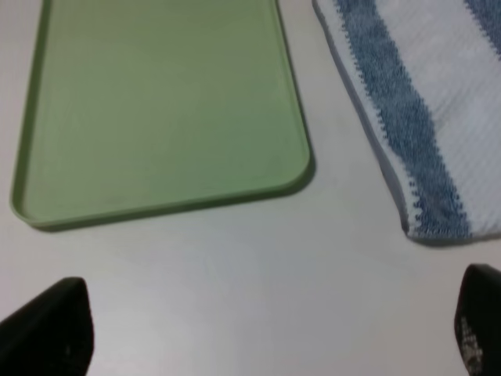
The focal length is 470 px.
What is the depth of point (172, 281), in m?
0.376
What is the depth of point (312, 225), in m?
0.392
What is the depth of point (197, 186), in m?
0.415
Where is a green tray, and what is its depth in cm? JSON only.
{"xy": [162, 105], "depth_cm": 46.7}
